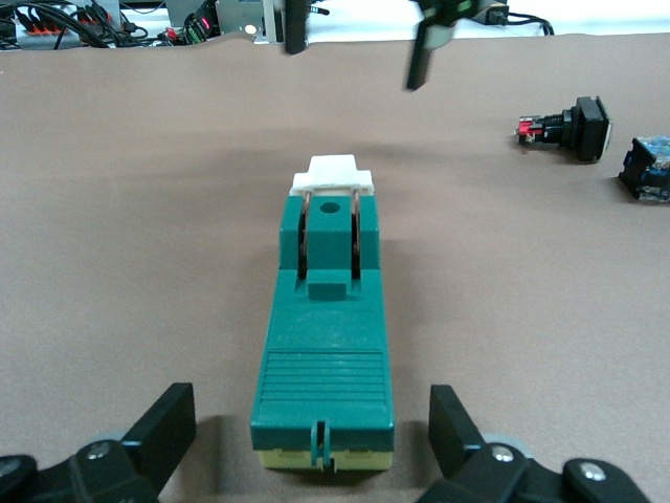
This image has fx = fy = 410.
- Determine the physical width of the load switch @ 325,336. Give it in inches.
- Best guess: 1.7 inches.
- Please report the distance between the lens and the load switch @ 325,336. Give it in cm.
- Approximately 14.3 centimeters.
